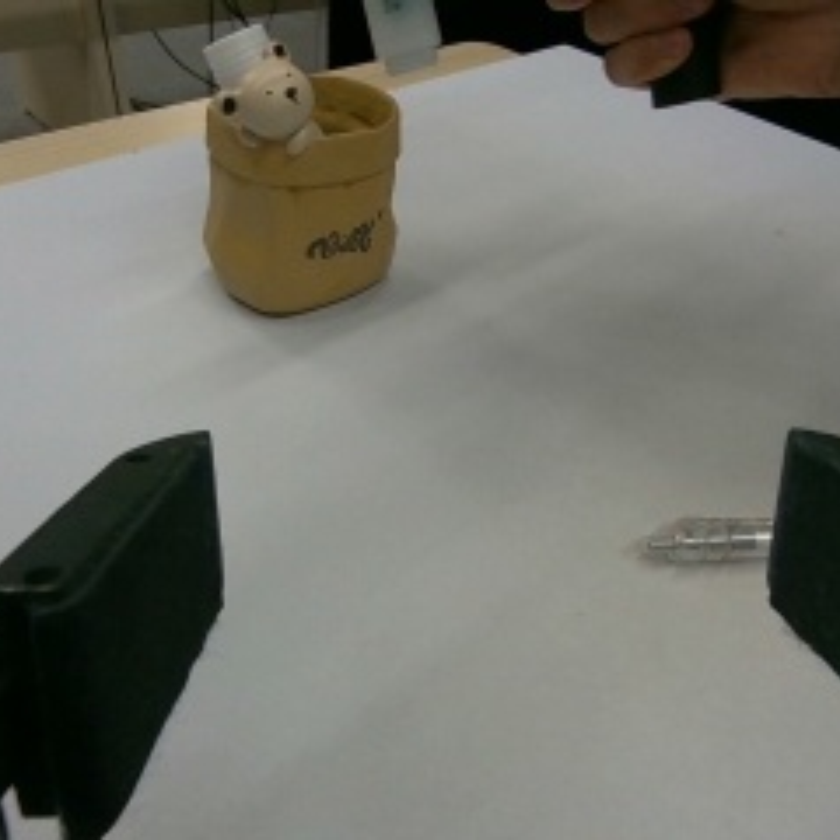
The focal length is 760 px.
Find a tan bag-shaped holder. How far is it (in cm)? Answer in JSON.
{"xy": [299, 222], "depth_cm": 29.9}
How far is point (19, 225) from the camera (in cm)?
36.1
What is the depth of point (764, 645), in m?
0.231
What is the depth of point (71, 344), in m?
0.301
